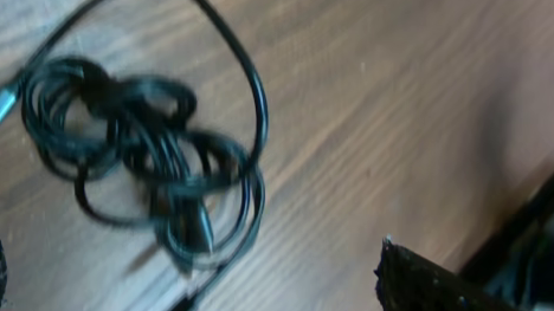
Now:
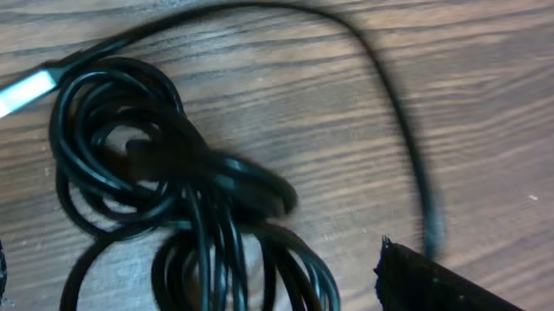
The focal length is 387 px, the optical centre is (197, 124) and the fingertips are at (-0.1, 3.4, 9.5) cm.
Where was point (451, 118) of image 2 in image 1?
[289, 29]
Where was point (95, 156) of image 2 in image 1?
[63, 131]
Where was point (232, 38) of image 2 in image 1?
[123, 22]
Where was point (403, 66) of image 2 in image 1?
[244, 6]
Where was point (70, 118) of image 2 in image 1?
[35, 112]
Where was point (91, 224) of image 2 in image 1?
[74, 179]
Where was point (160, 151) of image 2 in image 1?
[101, 93]
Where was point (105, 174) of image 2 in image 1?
[74, 140]
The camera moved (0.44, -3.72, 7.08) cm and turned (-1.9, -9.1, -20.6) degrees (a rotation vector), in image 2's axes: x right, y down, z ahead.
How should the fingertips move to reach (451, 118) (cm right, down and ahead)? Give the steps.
Same point in image 1: (289, 29)
Lens distortion: small
Without the rotation = (289, 29) rotated by (1.9, 9.1, 20.6) degrees = (389, 62)
Parallax in x = 389 − 451 = -62 px
Pixels from centre = 389 − 197 = 192 px
Depth = (focal length × move right − pixels from centre × move ahead) ÷ parallax = (387 × 0.44 − 192 × 7.08) ÷ (-62) = (170.28 − 1359.36) ÷ (-62) = -1189.08 ÷ (-62) = 19.2 cm
Right of the camera ≈ 12.8 cm
Down from the camera ≈ -0.3 cm
Offset = (right, down, depth) − fingertips = (12.8, -0.3, 19.2) − (-0.1, 3.4, 9.5) = (12.9, -3.7, 9.7) cm
Would the fingertips close on that exact spot? no
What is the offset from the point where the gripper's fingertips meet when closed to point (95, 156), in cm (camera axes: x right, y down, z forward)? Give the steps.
Same point in image 1: (63, 131)
Lens distortion: small
Without the rotation = (63, 131) rotated by (1.9, 9.1, 20.6) degrees = (135, 83)
Parallax in y = 83 − 156 = -73 px
Pixels from centre = 83 − 124 = -41 px
Depth = (focal length × move down − pixels from centre × move ahead) ÷ parallax = (387 × (-3.72) − (-41) × 7.08) ÷ (-73) = (-1439.64 − (-290.28)) ÷ (-73) = -1149.36 ÷ (-73) = 15.7 cm
Right of the camera = (x − centre x) × depth ÷ focal length = (95 − 197) × 15.7 ÷ 387 = -4.1 cm
Down from the camera = (y − centre y) × depth ÷ focal length = (156 − 124) × 15.7 ÷ 387 = 1.3 cm
Offset = (right, down, depth) − fingertips = (-4.1, 1.3, 15.7) − (-0.1, 3.4, 9.5) = (-4.0, -2.1, 6.2) cm
Would the fingertips close on that exact spot? no
